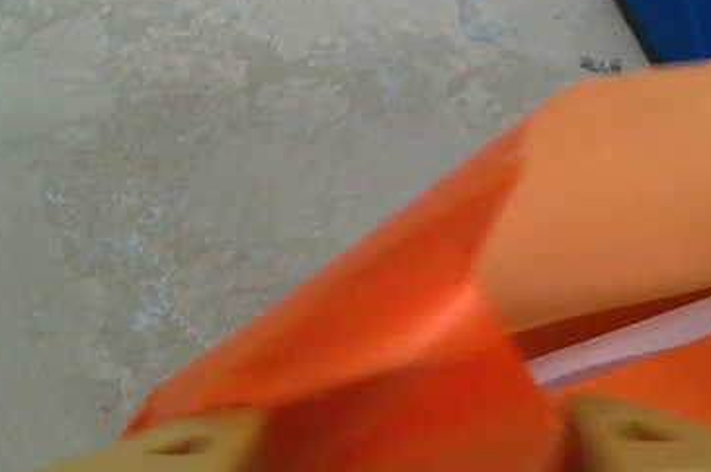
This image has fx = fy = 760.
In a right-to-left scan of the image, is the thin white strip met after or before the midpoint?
Before.
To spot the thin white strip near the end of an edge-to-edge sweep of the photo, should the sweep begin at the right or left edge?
Left.
